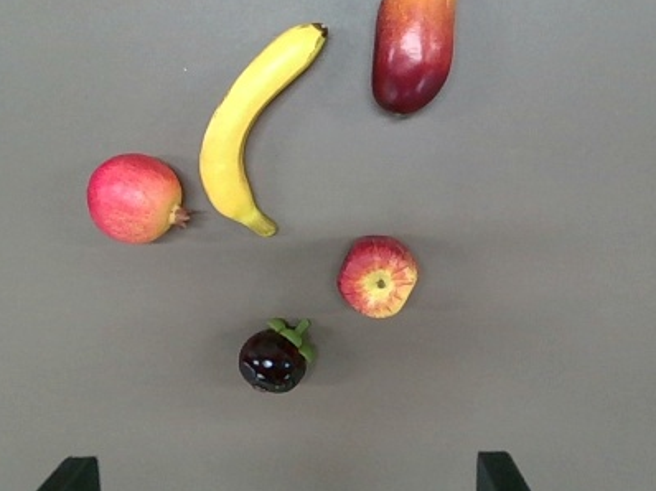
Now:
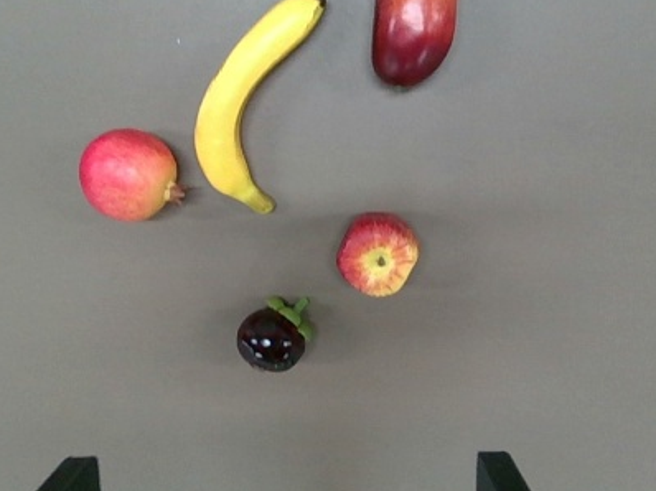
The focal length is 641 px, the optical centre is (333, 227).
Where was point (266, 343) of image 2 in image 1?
[267, 364]
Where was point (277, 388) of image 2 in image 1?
[278, 409]
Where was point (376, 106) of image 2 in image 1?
[376, 132]
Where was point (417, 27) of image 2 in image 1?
[416, 56]
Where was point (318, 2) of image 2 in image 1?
[320, 33]
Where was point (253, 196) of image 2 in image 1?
[255, 220]
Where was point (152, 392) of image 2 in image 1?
[154, 414]
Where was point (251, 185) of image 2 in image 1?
[254, 209]
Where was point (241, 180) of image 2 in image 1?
[244, 204]
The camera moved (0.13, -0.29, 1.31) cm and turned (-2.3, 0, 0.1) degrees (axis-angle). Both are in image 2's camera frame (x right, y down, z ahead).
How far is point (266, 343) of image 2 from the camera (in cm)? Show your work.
Same point in image 1: (267, 364)
Lens distortion: small
Without the rotation = (267, 364) rotated by (2.3, 0, -0.1) degrees = (268, 337)
Disparity in y = 337 − 343 = -6 px, too small to triangulate
Depth ≈ 56.0 cm
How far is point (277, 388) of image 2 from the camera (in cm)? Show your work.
Same point in image 1: (278, 409)
Lens distortion: small
Without the rotation = (278, 409) rotated by (2.3, 0, -0.1) degrees = (279, 382)
Disparity in y = 382 − 388 = -6 px, too small to triangulate
Depth ≈ 62.6 cm
